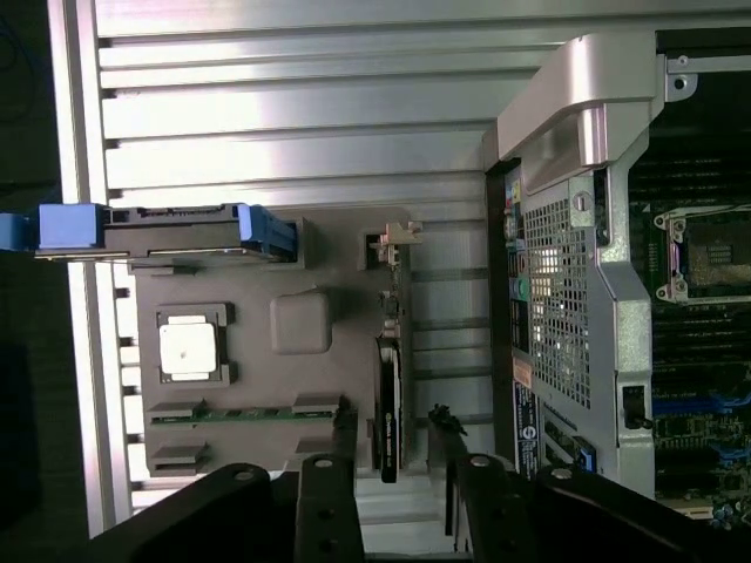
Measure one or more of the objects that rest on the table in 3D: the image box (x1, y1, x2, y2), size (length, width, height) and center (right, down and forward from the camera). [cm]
1. silver computer case: [483, 32, 667, 496], [22.3, 4.6, 16.5], [11.4, 0.3, 28.3] cm

